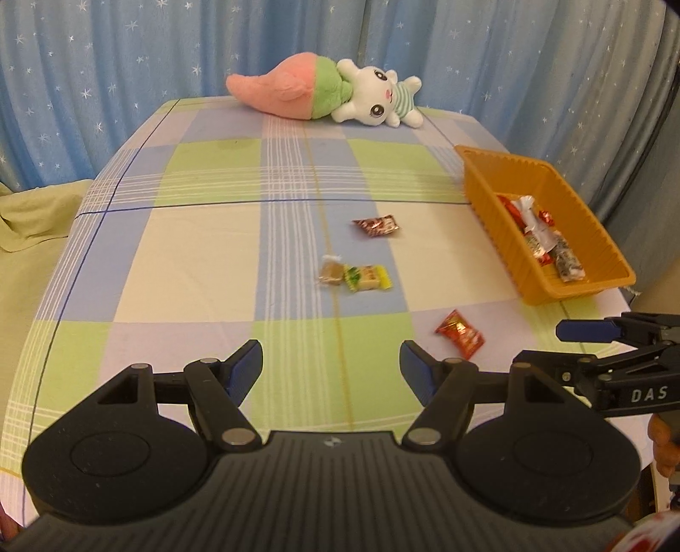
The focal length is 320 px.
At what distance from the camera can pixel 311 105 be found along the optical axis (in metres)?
0.506

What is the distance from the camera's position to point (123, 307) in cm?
26.8

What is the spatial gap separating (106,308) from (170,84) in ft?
2.168

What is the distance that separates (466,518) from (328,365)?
22.8 centimetres

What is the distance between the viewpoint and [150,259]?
311mm

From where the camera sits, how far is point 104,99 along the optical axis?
0.609 metres

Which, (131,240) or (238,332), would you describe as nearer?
(238,332)

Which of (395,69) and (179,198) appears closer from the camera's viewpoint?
(179,198)

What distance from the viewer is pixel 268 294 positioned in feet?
0.990

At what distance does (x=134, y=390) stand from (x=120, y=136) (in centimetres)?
94.5

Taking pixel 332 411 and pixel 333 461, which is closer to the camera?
pixel 333 461

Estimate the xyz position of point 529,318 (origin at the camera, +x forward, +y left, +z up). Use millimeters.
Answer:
(310, -225, -56)

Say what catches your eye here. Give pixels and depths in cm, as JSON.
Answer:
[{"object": "dark red packet", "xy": [377, 225], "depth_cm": 36.1}, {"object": "yellow-green packet", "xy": [366, 277], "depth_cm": 31.2}, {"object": "white bunny", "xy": [327, 91], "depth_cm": 49.4}, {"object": "orange basket", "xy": [488, 204], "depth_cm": 36.6}]

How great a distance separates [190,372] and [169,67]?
826mm

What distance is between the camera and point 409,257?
0.354m

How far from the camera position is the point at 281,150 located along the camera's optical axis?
0.475m

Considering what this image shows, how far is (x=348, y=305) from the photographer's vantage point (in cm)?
30.3

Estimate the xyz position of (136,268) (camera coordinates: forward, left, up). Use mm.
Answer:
(301, 214, 1)
